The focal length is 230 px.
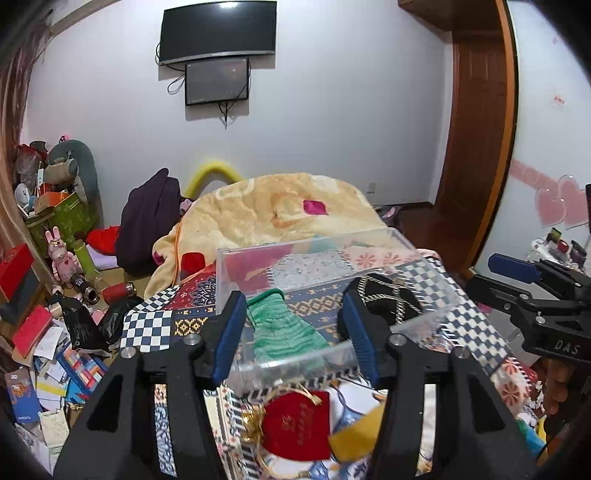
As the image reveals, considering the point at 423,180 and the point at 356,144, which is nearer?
the point at 356,144

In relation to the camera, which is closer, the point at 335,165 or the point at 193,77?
the point at 193,77

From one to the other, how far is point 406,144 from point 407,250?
1.899 m

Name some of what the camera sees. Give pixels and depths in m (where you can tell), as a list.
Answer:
- green knitted glove (284, 332): 0.233 m
- clear plastic bin (314, 243)

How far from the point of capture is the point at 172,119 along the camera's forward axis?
115.3 cm

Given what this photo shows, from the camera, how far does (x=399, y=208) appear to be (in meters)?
1.582

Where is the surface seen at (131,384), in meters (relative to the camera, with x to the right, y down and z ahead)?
(-0.051, 0.046, 0.045)

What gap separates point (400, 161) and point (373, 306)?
6.463 feet

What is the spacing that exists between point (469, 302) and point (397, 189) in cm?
193.7

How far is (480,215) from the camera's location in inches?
60.49

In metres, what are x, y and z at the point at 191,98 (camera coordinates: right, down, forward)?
(-0.628, -0.844, 1.067)

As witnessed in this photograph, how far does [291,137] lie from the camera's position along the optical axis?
1.470 meters

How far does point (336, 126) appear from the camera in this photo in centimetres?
151.0

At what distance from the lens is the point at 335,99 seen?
139.8 centimetres

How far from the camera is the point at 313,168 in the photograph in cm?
164.3

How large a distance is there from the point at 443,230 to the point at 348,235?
2.085m

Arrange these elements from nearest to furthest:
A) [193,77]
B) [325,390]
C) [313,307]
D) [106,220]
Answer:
[325,390] → [313,307] → [193,77] → [106,220]

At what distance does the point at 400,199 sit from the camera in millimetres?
2081
